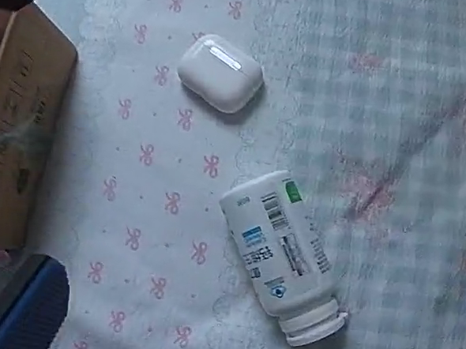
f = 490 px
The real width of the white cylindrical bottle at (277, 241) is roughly 1.8 inches.
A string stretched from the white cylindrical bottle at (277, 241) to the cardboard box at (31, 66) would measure 7.9 inches.
